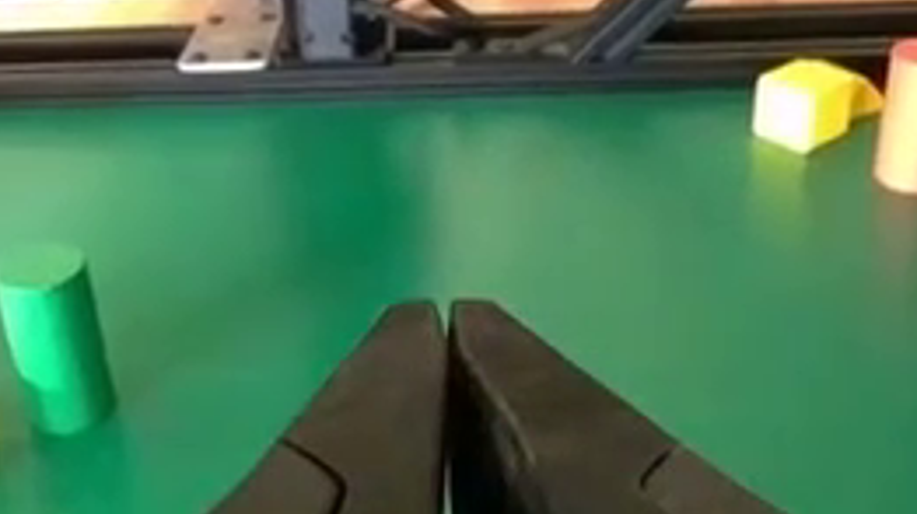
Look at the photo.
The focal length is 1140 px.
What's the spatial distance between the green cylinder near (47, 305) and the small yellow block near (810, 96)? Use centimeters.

34.9 cm

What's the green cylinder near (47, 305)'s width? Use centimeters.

2.9 cm

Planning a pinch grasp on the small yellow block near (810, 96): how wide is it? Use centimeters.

5.2 cm

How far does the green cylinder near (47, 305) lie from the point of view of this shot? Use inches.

14.2 in

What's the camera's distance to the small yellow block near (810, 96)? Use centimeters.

51.3 cm

